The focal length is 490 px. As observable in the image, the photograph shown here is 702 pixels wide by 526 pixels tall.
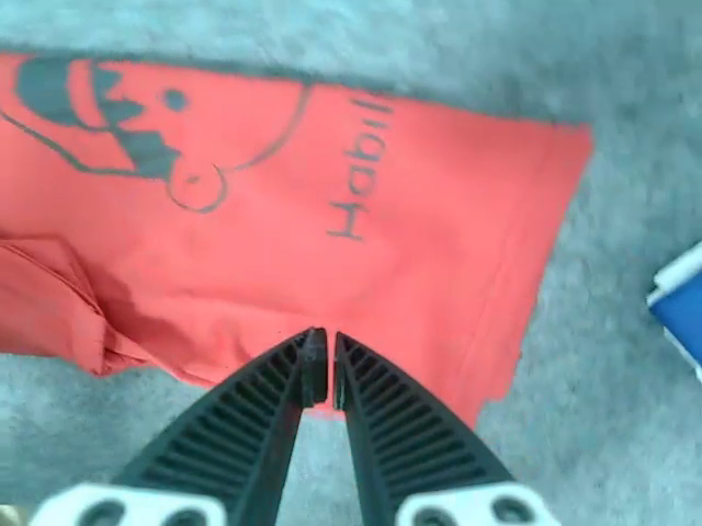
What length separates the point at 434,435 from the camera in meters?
0.093

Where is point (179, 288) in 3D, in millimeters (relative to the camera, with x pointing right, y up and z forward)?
(-88, -12, 239)

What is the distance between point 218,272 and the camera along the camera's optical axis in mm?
236

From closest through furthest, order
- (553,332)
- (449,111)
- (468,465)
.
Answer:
(468,465), (449,111), (553,332)

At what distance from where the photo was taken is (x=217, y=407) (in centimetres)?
9.8

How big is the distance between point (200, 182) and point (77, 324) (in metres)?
0.097

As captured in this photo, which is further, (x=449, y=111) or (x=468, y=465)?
(x=449, y=111)

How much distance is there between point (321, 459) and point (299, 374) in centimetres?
16.9

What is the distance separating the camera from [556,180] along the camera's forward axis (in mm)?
217

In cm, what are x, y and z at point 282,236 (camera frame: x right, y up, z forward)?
(-3.7, 1.3, 22.9)

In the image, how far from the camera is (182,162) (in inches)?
8.68

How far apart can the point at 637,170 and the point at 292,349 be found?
0.175 meters

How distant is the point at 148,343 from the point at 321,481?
0.118 m

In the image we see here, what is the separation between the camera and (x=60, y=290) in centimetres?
24.0

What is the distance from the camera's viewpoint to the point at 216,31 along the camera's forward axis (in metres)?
0.205

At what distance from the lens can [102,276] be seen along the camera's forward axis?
9.38 inches

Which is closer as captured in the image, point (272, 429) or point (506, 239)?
point (272, 429)

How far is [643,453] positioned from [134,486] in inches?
10.37

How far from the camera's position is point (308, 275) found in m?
0.234

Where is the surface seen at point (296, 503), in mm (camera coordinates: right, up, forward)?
(-36, -133, 276)

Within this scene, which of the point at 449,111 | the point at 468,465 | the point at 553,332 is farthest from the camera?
the point at 553,332

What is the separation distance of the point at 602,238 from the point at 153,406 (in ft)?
0.777

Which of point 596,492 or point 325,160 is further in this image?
point 596,492
